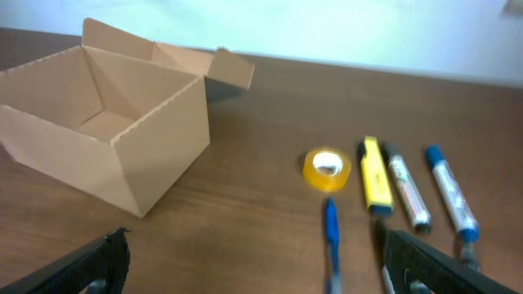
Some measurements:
Input: To bring the blue marker at <466, 223> toward the blue pen at <331, 217>, should the gripper drag it leftward in the image?
Output: Yes.
Input: If x runs from the photo's left edge rightward, is the blue marker at <466, 223>'s x minus the yellow tape roll at <328, 162>'s x positive?
Output: Yes.
Input: Hit the yellow highlighter at <380, 202> sideways toward the farthest side edge of the frame. Which way is that, left or right?
Output: Left.
Input: If the gripper and the yellow highlighter at <380, 202> were listed in the camera's left-to-right order, would the yellow highlighter at <380, 202> come first?
Output: No.
Input: From the camera's view, is it false that the blue pen at <331, 217> is to the left of the gripper?
Output: Yes.
